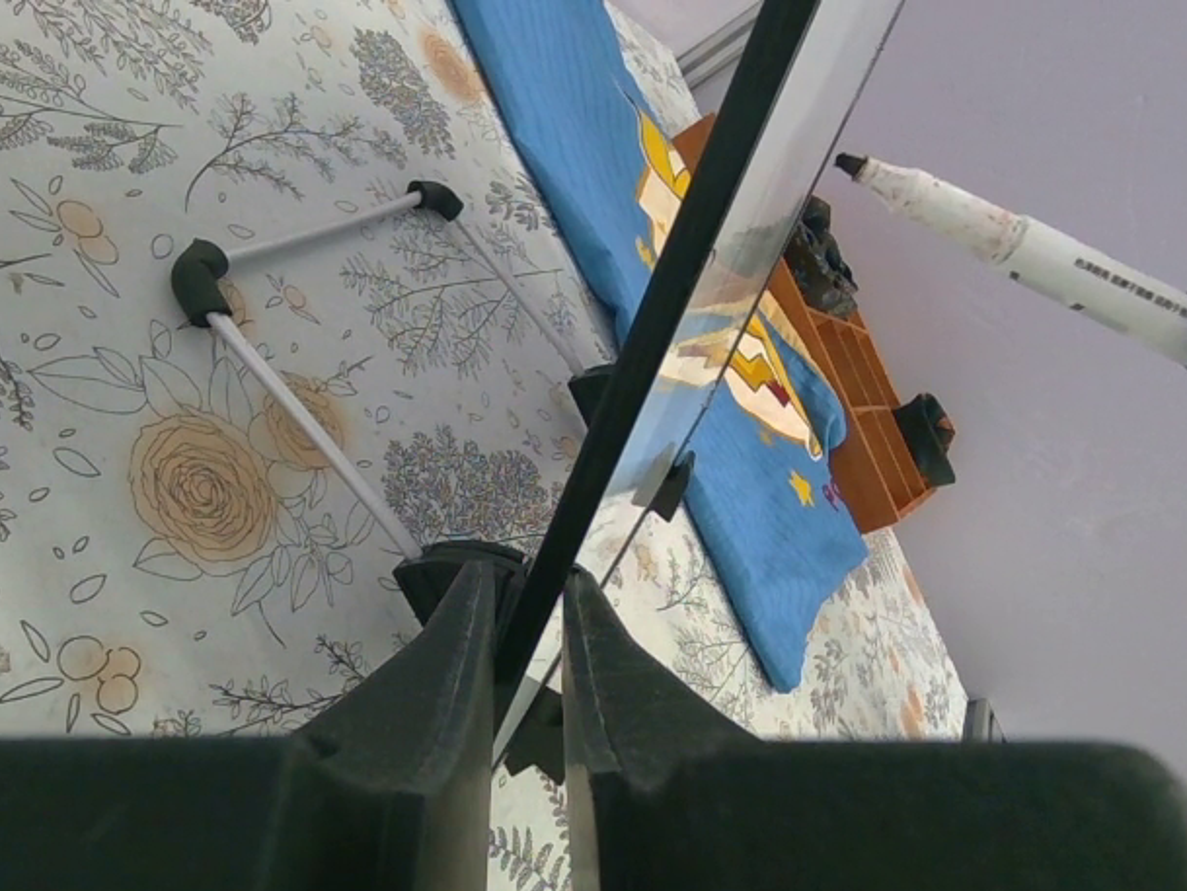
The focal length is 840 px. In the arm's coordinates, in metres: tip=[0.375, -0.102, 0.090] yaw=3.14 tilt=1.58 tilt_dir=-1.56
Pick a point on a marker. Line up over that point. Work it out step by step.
Marker: at (1037, 254)
Spot straight below the gripper: (533, 581)
Offset right in the image ≈ 0.022 m
Offset up in the image ≈ 0.037 m
Image right, in the arm's axes = (cos(yaw), sin(yaw)) = (cos(3.14), sin(3.14)) = (-1.000, 0.002)
Image up, in the arm's axes = (-sin(yaw), cos(yaw)) = (-0.002, -1.000)
Move = offset right * image right + offset up * image up = 0.022 * (-1.000, 0.002) + 0.037 * (-0.002, -1.000) = (-0.022, -0.037) m
Goal = tip + move = (0.375, -0.102) + (-0.022, -0.037) = (0.353, -0.139) m
Length of the move = sqrt((-0.022)^2 + (-0.037)^2) = 0.043 m
Lined up before the move (within 0.02 m)? 0.043 >= 0.02, so no
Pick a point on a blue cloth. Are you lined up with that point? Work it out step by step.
Blue cloth: at (768, 511)
Spot straight below the gripper: (533, 581)
Offset right in the image ≈ 0.281 m
Offset up in the image ≈ 0.219 m
Image right, in the arm's axes = (cos(yaw), sin(yaw)) = (cos(3.14), sin(3.14)) = (-1.000, 0.002)
Image up, in the arm's axes = (-sin(yaw), cos(yaw)) = (-0.002, -1.000)
Move = offset right * image right + offset up * image up = 0.281 * (-1.000, 0.002) + 0.219 * (-0.002, -1.000) = (-0.281, -0.218) m
Goal = tip + move = (0.375, -0.102) + (-0.281, -0.218) = (0.094, -0.320) m
Length of the move = sqrt((-0.281)^2 + (-0.218)^2) = 0.356 m
Lined up (within 0.02 m)? 0.356 >= 0.02, so no
